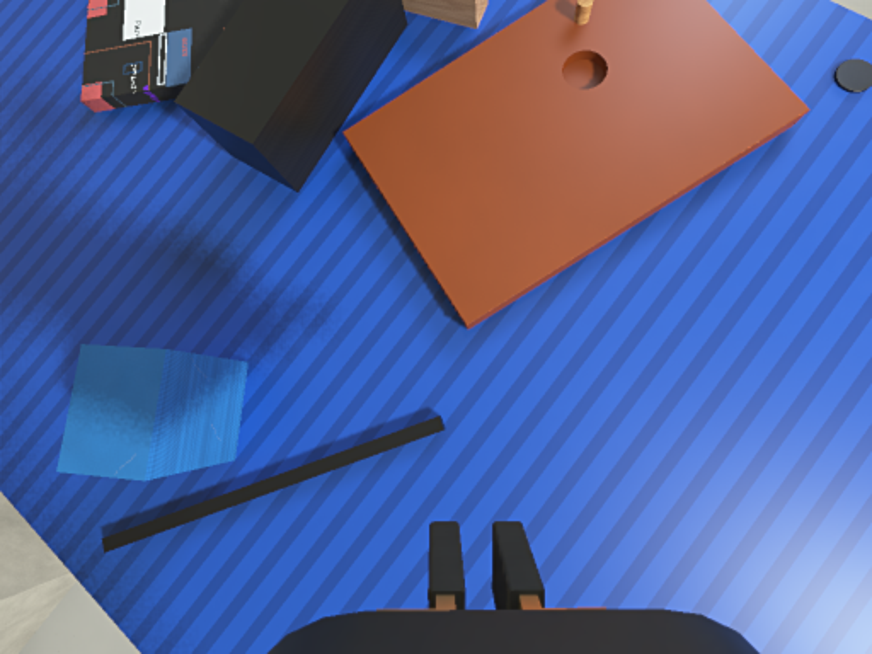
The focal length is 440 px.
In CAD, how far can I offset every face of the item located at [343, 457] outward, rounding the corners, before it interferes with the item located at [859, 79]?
29.6 centimetres
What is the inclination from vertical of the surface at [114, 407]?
90 degrees
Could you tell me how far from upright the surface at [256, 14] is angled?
90 degrees
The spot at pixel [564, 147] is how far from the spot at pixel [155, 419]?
25.3 centimetres
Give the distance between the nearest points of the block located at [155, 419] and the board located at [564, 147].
12.5 centimetres
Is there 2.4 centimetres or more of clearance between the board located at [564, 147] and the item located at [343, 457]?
yes
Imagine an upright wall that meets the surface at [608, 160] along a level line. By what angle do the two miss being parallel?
90 degrees
